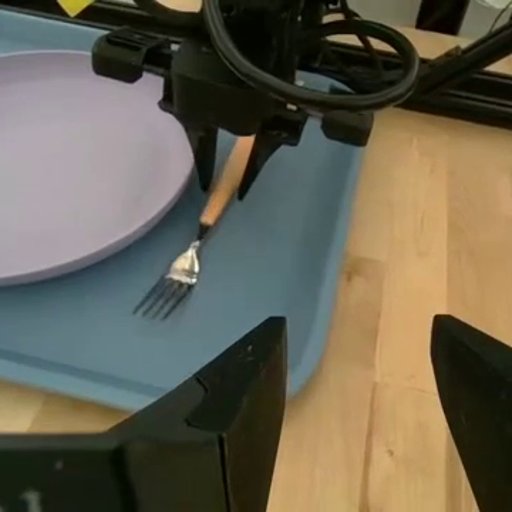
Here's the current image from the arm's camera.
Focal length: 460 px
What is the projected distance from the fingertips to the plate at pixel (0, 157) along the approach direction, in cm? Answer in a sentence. Along the tool axis, the plate at pixel (0, 157) sits beyond the tool tip by 26.6 centimetres.
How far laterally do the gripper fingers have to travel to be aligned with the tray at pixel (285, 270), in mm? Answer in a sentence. The lateral shift required before the jaws line up with the tray at pixel (285, 270) is 33 millimetres to the left.
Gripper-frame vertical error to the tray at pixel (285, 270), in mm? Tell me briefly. Move 63 millimetres down.
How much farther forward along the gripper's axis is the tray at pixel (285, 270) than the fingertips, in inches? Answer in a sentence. The approach-axis offset between the TCP and the tray at pixel (285, 270) is 8.2 inches.
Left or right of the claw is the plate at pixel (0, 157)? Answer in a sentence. The plate at pixel (0, 157) is positioned to the gripper's left.
